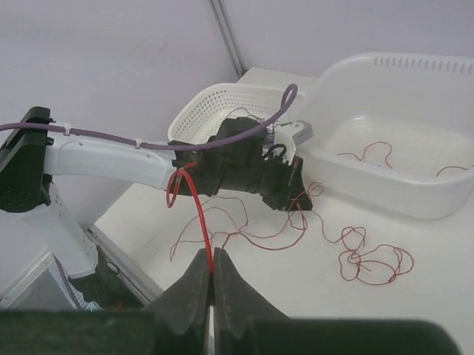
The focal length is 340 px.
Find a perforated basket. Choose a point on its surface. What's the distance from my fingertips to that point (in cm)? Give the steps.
Where the fingertips would meet: at (210, 255), depth ≈ 14.9 cm
Perforated basket: at (199, 120), depth ≈ 98.3 cm
Forward = object depth - fingertip depth = 98.3 - 14.9 = 83.4 cm
Right of the fingertips ≈ -3.8 cm
Down from the fingertips ≈ -28.9 cm
Straight-line distance = √(forward² + right² + down²) = √(83.4² + (-3.8)² + (-28.9)²) = 88.3 cm
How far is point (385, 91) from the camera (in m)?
0.72
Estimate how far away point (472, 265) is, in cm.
54.4
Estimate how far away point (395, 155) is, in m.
0.71
